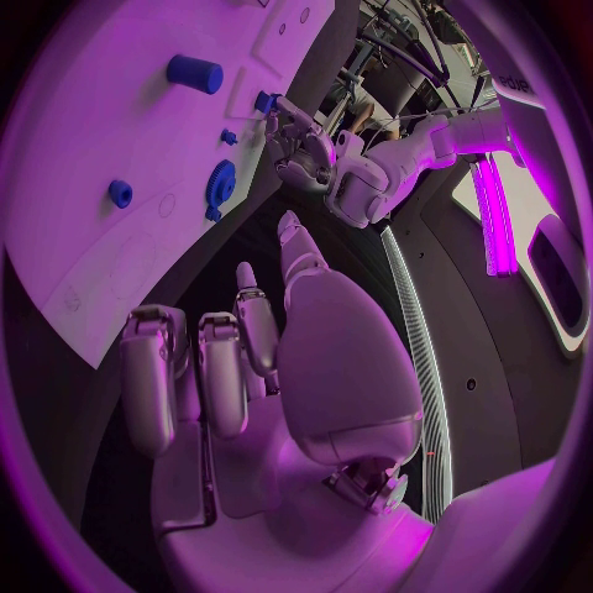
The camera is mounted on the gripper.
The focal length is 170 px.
- How far back from the lens is pixel (x=213, y=243)?
- ~34 cm
- Taking 100 cm as the threshold, is pixel (x=398, y=315) beyond it from the camera?
- yes
- What's the range from the camera to pixel (x=403, y=241)?
- ~204 cm
- Which object has the greater depth, pixel (x=379, y=237) or pixel (x=257, y=174)?
- pixel (x=379, y=237)
- Please tell me the depth of pixel (x=174, y=294) as seen from the camera.
- ~26 cm
